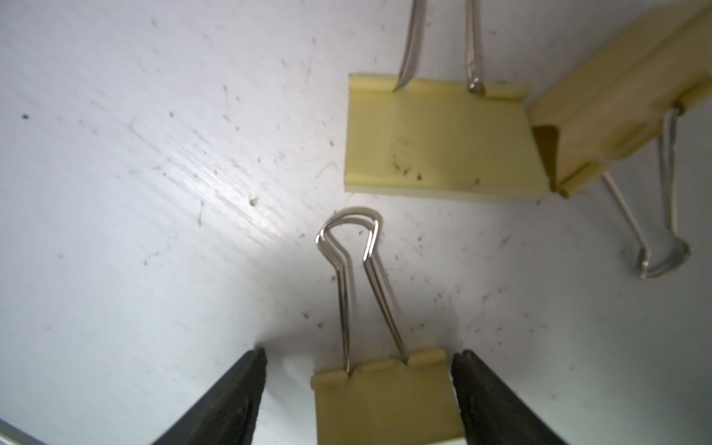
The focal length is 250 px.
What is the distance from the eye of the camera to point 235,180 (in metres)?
0.076

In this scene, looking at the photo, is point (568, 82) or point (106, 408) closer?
point (568, 82)

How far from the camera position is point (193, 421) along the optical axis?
63mm

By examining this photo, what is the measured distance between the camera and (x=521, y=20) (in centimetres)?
6.9

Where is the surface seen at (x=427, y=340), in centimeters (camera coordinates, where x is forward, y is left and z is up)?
(9.2, -2.6, -4.2)

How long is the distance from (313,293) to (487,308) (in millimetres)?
62

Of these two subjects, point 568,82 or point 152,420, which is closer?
point 568,82

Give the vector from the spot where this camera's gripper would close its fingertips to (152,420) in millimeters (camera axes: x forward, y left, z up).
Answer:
(1, 80, -21)

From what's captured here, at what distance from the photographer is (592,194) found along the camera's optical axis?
0.081 m

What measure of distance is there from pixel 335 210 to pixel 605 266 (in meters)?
0.096

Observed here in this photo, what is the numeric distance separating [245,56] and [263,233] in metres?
0.048

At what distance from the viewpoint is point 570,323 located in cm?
9.3

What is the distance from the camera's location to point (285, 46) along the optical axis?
69 mm

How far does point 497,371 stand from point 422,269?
0.168 ft

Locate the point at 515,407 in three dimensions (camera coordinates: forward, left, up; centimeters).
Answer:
(6.5, -4.1, -4.5)

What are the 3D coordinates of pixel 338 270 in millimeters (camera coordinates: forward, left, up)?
(84, 6, -16)

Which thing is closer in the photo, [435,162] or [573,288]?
[435,162]

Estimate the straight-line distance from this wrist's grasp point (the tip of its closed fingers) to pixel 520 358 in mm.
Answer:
62

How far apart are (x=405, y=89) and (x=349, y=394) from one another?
0.094 m

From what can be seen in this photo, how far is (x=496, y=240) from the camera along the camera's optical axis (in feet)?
0.276

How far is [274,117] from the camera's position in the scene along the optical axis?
0.073m

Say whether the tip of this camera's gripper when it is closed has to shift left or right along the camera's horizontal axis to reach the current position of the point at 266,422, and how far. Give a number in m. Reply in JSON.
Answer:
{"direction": "left", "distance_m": 0.036}

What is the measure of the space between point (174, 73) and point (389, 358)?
0.110 m

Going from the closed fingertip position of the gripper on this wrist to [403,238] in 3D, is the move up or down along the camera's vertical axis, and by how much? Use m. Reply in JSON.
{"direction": "up", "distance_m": 0.045}

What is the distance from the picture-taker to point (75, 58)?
0.068 metres
